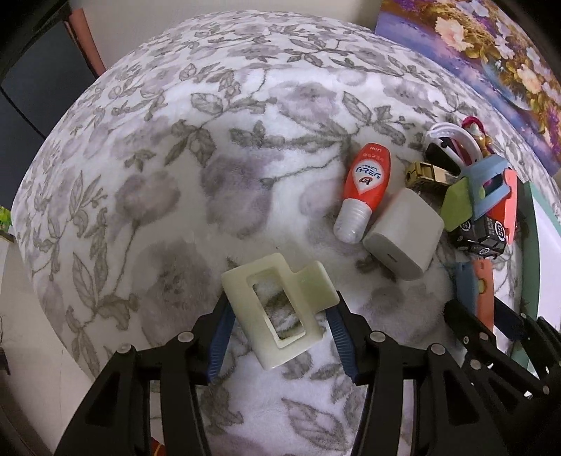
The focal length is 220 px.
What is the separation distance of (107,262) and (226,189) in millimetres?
111

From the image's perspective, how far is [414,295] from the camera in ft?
0.399

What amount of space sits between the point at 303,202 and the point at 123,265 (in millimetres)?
138

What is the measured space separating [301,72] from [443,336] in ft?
0.892

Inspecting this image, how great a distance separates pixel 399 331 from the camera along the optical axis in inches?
4.54

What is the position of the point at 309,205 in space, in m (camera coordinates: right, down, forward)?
(0.020, -0.023, 0.139)

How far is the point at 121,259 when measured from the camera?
12.9 centimetres

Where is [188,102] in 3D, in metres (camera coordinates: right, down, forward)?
(-0.092, -0.140, 0.171)

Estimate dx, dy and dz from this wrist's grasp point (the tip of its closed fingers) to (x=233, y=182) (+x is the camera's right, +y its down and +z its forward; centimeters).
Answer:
(-3.2, -7.6, 1.3)

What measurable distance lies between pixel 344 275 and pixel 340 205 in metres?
0.047

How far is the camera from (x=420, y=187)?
0.457ft

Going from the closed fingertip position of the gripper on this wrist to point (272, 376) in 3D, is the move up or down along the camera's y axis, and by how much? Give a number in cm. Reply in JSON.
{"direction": "down", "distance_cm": 4.5}

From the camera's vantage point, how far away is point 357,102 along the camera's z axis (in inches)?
6.68

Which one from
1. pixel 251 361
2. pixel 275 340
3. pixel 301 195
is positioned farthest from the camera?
pixel 301 195

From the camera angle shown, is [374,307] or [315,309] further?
[374,307]

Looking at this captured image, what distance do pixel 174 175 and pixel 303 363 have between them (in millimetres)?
159

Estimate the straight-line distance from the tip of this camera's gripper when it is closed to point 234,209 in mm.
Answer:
63

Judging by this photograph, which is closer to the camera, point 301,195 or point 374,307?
point 374,307

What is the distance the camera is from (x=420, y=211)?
111mm

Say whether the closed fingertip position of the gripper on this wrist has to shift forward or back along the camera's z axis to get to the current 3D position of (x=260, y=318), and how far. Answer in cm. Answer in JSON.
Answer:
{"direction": "back", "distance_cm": 3.9}

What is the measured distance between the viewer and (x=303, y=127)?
158mm

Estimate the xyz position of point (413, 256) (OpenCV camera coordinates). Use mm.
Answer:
(75, 8, 103)

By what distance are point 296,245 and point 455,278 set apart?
124 millimetres

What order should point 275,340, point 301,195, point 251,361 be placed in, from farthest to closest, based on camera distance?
point 301,195 → point 251,361 → point 275,340

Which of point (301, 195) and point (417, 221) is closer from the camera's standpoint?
point (417, 221)

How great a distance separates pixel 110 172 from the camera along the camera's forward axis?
15.2cm

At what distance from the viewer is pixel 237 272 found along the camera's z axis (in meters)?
0.098
